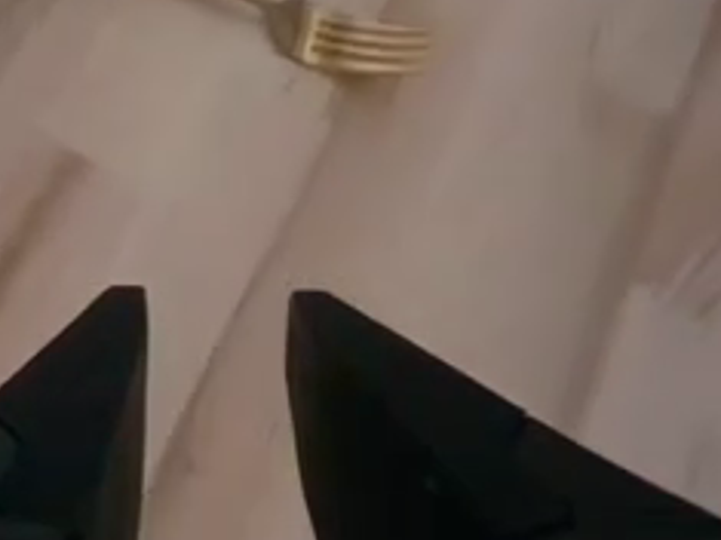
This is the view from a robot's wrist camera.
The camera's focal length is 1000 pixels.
> Let me know the depth of the point at (394,225). Answer in cm. A rough figure will do.
It's about 39 centimetres away.
> Estimate how far the point at (231,299) lies from the point at (424,182) in the physical scene. Answer in cm. A rough figure will do.
Straight line: 9 centimetres.
> What's the distance from my viewpoint to the point at (50,375) in cm? A rough figure will do.
8 centimetres, roughly.
> Estimate how far the point at (394,225) lies from the point at (38,388) in the physical scene. Answer in cm. A rough figure will do.
32 centimetres
> By how much does the camera's distance to the point at (651,317) exceed its distance to the point at (38,388) in cm? A rough figure will do.
36 centimetres more distance.
> Depth estimate for the point at (231,299), please. Answer in cm. A rough figure will do.
About 35 centimetres.
> What's the distance from my viewpoint to the point at (424,182) in cm? A rough figure will do.
Close to 40 centimetres.
